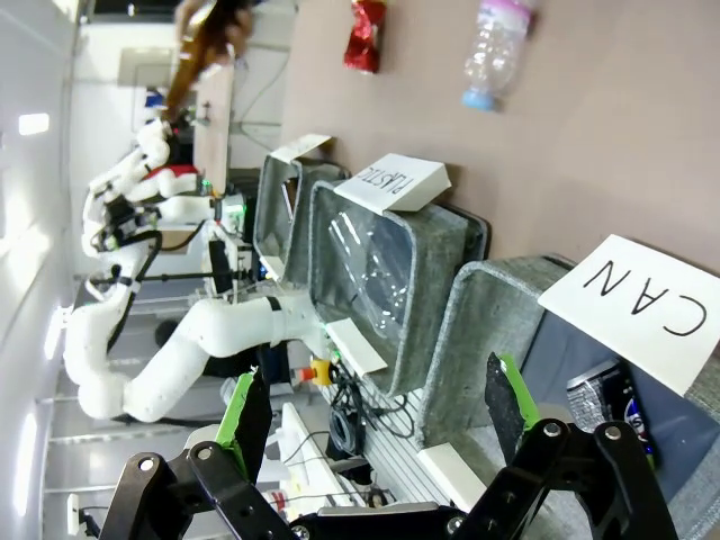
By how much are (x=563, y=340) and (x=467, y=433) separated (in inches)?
5.37

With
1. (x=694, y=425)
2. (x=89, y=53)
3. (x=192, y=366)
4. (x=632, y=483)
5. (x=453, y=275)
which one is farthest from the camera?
(x=89, y=53)

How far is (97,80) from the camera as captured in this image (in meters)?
3.772

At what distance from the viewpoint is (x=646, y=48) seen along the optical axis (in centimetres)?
21.5

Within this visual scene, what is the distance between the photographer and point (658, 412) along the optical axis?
0.240 m

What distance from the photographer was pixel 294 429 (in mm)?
1045

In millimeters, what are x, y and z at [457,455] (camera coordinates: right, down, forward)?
(100, 166, 365)

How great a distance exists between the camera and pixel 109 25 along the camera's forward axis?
11.771ft

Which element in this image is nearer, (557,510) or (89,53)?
(557,510)

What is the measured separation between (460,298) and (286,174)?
1.758 feet

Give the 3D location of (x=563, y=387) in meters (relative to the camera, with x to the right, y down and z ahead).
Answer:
(0.191, 0.096, 0.334)

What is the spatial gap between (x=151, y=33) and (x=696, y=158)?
206.49 inches

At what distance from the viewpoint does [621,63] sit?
241 millimetres

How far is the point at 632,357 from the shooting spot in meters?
0.192

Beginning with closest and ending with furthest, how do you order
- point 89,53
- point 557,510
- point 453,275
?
point 557,510 → point 453,275 → point 89,53

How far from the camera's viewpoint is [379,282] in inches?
21.27

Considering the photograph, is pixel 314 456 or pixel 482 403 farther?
pixel 314 456

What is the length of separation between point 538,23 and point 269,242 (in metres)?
0.656

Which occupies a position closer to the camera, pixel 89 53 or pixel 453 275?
pixel 453 275

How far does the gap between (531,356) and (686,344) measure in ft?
0.659

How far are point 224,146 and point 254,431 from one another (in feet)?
5.600

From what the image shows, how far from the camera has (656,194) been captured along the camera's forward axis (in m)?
0.238

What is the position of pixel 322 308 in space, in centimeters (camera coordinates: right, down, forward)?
(-4.7, 4.0, 61.8)
